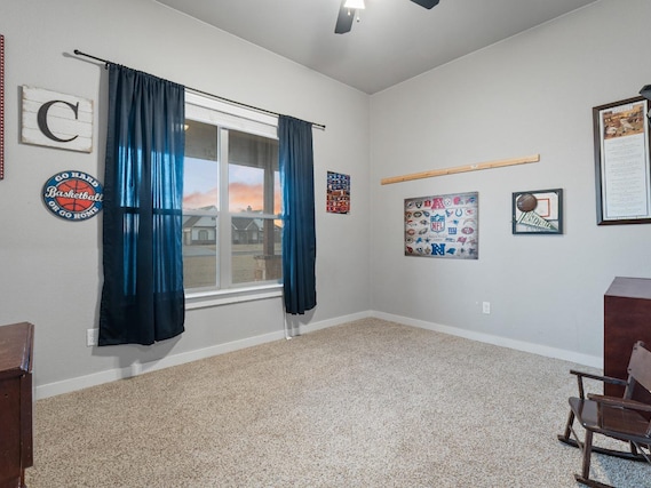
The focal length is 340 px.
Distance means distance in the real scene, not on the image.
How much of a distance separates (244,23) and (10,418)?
10.8 ft

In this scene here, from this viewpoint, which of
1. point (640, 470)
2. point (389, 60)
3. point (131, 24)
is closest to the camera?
point (640, 470)

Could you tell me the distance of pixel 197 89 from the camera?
10.0ft

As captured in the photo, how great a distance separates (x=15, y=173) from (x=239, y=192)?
1.68m

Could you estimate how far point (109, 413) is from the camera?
213 centimetres

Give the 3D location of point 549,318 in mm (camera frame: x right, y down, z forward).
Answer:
(2049, 679, 3057)

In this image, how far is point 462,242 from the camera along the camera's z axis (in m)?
3.66

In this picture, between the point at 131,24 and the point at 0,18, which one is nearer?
the point at 0,18

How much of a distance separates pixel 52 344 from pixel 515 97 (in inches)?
174

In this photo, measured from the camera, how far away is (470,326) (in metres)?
3.60

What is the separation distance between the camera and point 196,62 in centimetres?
306

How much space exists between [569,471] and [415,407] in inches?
32.4

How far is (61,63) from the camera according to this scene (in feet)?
7.89

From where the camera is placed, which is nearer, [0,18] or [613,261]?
[0,18]

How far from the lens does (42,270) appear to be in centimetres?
236

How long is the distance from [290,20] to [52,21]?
1776 millimetres

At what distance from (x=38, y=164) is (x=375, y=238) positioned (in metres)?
3.51

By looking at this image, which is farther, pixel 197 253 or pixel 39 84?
pixel 197 253

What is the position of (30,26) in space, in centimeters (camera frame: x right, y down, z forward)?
(-199, -147, 230)

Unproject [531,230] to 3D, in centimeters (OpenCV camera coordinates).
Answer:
(194, -13, 316)

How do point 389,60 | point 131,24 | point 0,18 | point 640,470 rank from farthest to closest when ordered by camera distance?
point 389,60
point 131,24
point 0,18
point 640,470

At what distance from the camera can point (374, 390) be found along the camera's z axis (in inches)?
95.0

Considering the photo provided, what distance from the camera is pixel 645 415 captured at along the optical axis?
65.7 inches
